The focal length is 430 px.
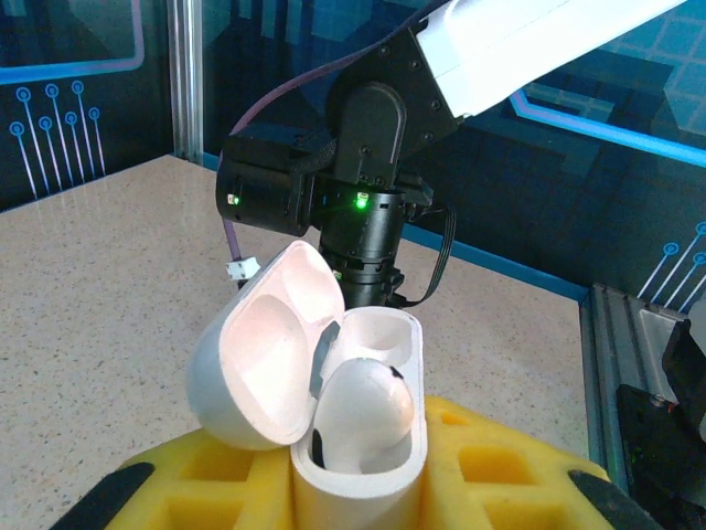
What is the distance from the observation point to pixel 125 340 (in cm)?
39.5

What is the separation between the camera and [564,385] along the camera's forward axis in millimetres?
445

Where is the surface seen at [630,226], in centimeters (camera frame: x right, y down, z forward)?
(37.6, -5.1, 57.7)

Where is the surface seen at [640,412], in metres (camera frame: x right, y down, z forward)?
(0.282, 0.145, 0.416)

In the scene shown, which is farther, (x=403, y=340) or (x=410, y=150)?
(x=410, y=150)

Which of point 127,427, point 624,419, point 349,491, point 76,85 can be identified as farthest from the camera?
point 76,85

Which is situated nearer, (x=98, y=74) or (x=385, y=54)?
(x=385, y=54)

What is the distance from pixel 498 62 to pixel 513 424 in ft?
1.032

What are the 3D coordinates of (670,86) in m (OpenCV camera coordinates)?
(0.370, -0.207, 0.495)

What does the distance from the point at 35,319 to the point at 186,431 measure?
0.644 ft

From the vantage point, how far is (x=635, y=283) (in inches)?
23.86

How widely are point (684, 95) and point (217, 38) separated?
0.660m

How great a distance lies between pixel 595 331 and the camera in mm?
536

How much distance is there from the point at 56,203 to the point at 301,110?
37.7cm

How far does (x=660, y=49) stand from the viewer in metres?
0.484

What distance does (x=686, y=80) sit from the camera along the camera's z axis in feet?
1.596

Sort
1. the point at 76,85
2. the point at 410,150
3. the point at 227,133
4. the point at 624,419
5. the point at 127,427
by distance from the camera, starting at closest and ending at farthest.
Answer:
the point at 410,150, the point at 127,427, the point at 624,419, the point at 76,85, the point at 227,133

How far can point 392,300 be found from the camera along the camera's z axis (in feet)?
1.145

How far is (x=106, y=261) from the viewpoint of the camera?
485mm

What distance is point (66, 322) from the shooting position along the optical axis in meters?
0.401

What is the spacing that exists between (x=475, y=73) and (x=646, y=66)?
0.416 m

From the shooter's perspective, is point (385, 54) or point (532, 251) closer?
point (385, 54)
